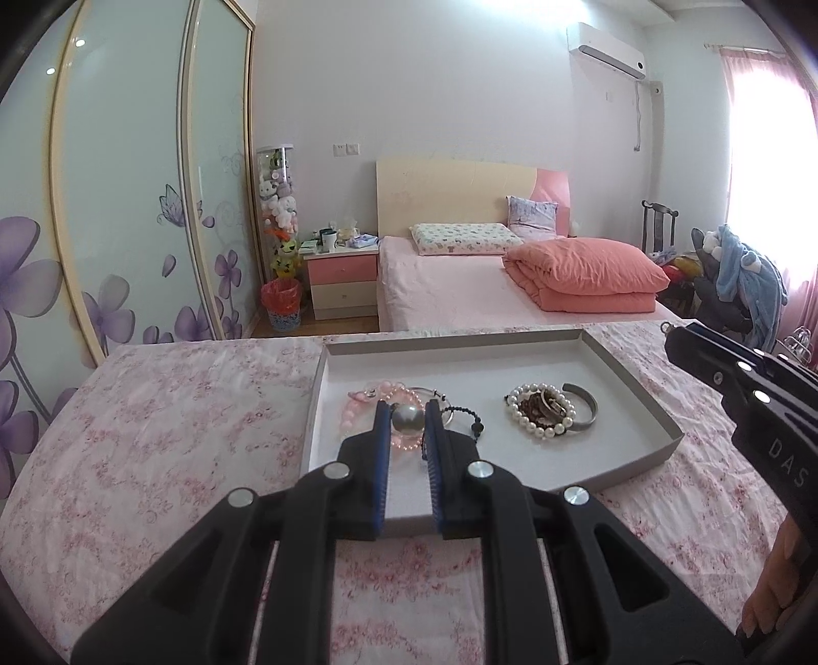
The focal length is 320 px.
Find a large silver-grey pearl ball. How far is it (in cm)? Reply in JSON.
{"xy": [407, 416], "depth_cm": 11.8}
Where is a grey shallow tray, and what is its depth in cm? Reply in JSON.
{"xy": [634, 435], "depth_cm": 23.9}
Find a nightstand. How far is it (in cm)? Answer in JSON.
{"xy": [345, 275], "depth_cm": 188.1}
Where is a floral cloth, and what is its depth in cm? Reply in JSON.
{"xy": [433, 239], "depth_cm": 171.9}
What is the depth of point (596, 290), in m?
1.069
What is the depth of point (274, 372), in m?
0.342
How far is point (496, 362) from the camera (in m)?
0.347
